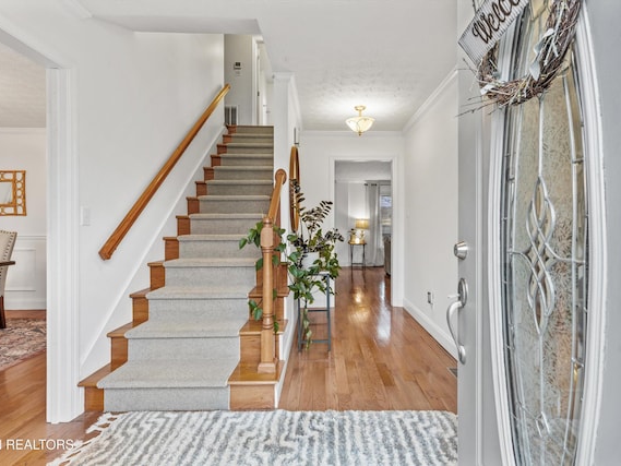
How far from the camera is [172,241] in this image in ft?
9.63

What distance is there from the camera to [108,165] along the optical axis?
225 centimetres

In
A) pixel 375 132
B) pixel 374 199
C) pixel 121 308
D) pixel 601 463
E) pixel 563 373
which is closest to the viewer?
pixel 601 463

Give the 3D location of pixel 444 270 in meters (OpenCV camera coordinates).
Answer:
(1.21, 0.33, 2.95)

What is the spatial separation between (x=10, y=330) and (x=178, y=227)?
2.14 metres

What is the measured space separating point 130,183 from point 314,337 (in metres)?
2.06

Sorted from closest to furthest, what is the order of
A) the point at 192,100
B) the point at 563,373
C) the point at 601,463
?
the point at 601,463 < the point at 563,373 < the point at 192,100

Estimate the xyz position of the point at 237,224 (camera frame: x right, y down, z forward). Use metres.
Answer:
(-0.68, -0.08, 3.13)

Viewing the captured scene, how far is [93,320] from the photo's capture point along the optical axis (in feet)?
6.86

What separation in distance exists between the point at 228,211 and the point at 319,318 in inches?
63.9

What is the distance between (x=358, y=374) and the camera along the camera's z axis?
2.37m

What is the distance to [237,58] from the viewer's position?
571cm

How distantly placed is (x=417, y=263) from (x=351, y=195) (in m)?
5.53

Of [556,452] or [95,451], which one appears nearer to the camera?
[556,452]

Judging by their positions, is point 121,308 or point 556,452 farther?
point 121,308

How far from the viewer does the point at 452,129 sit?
9.25 ft

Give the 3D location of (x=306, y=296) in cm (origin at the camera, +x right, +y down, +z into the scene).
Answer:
(-3, 50, 264)

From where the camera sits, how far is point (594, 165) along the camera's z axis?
0.42m

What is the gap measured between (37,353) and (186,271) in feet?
4.93

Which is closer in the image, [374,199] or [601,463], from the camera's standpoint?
[601,463]

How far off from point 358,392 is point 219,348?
0.93 meters

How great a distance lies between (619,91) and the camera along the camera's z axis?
38 cm

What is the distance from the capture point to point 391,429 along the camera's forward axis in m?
1.72
